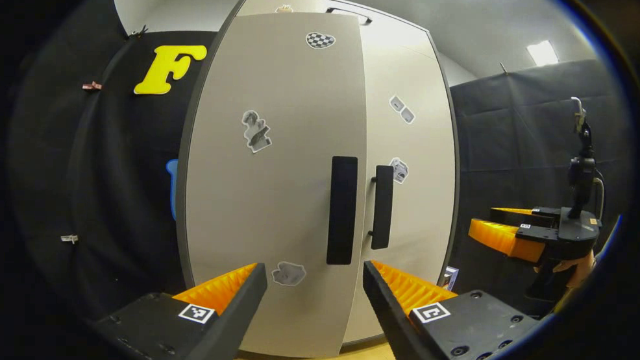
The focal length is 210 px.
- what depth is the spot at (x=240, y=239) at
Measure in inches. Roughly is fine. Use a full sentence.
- The distance between the lens and the spot at (x=240, y=239) is 9 in.
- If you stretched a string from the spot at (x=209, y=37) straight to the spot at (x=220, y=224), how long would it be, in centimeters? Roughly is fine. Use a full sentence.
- The direct distance between the spot at (x=209, y=37) and the spot at (x=220, y=224) works out to 100 cm.
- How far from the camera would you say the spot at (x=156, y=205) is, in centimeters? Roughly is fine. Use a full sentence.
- The estimated depth of the spot at (x=156, y=205) from the camera is 58 cm.
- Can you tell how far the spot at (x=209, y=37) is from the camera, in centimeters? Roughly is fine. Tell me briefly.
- The spot at (x=209, y=37) sits 65 cm from the camera.
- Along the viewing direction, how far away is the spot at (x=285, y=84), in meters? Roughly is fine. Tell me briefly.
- The spot at (x=285, y=84) is at a depth of 0.23 m.
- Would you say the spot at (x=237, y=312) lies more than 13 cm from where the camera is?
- no
